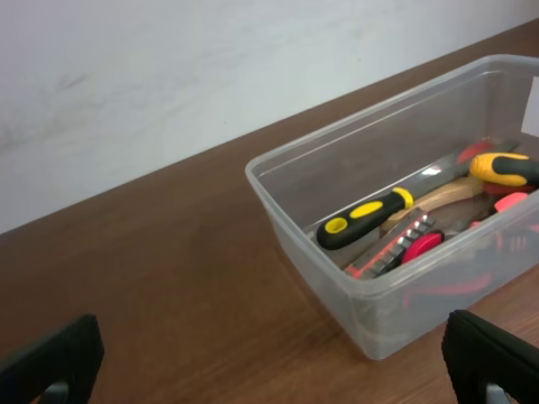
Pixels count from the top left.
<question>How far is the container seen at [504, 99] from the end of the gripper fingers? Report lengths in inches. Tell me briefly.</question>
<answer>The container is 16.7 inches away.</answer>
<question>How far is the black-and-yellow screwdriver seen at [506, 168] from the end of the gripper fingers? Report lengths in inches. Tell me briefly.</question>
<answer>The black-and-yellow screwdriver seen at [506, 168] is 13.0 inches away.</answer>
